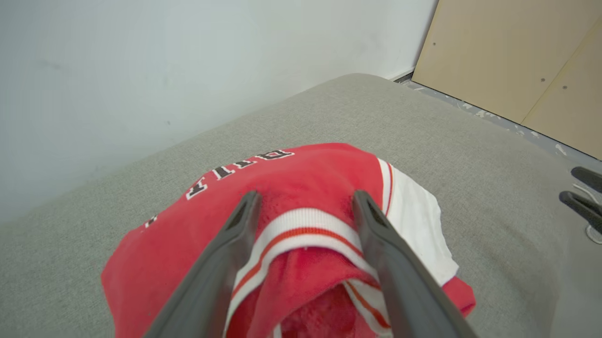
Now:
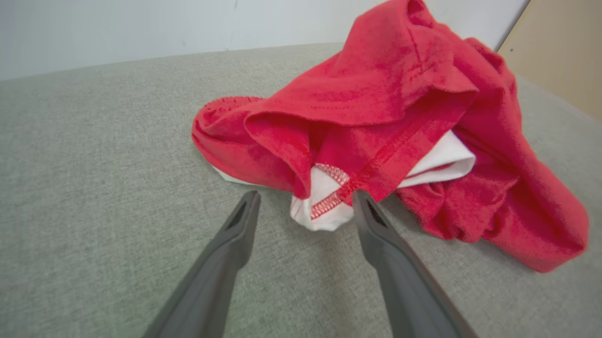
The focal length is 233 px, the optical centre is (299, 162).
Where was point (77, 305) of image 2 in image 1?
out of view
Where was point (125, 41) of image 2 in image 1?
[72, 144]
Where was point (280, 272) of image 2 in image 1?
out of view
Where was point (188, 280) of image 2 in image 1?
on the gripper
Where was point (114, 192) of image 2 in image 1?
out of view
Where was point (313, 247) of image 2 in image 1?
out of view
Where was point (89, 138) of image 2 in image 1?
[67, 320]
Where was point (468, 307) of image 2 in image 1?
out of view
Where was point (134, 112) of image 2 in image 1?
[98, 279]
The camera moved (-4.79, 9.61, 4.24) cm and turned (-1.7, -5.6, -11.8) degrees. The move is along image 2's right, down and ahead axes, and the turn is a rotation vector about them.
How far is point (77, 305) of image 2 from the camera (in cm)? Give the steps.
In image 1: out of view, so can't triangulate
Depth by eye ≈ 8.7 cm
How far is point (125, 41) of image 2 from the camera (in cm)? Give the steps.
In image 1: (72, 144)
Lens distortion: too large to triangulate
Depth by eye ≈ 42.1 cm
